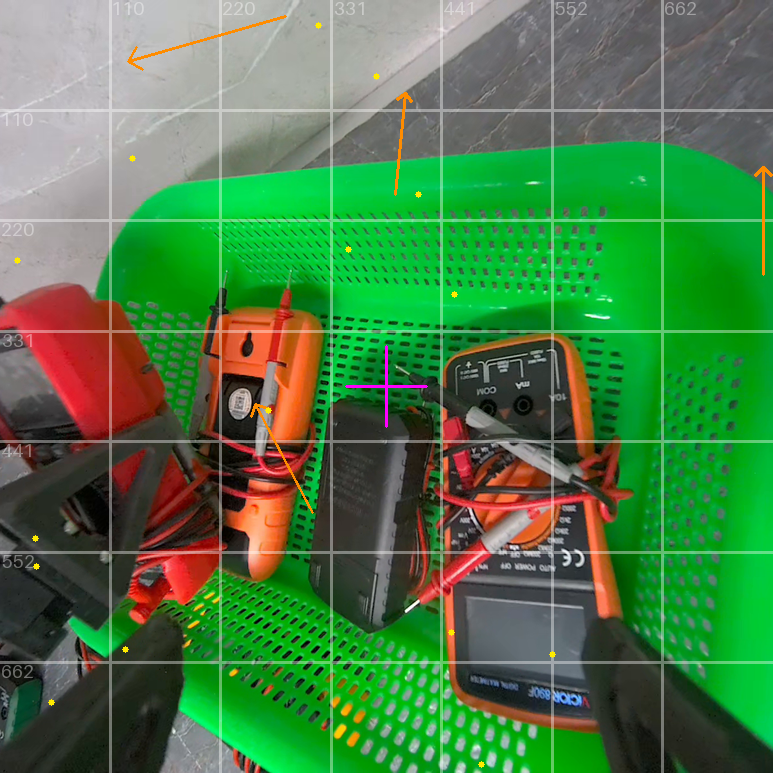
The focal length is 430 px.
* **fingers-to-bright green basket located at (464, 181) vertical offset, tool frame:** 3.1 inches up
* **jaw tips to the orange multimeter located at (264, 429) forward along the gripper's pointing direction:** 6.8 inches
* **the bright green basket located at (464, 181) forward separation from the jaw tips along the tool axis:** 5.7 inches
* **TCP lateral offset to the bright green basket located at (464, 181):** 1.2 inches to the right
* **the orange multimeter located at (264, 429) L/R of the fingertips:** Left
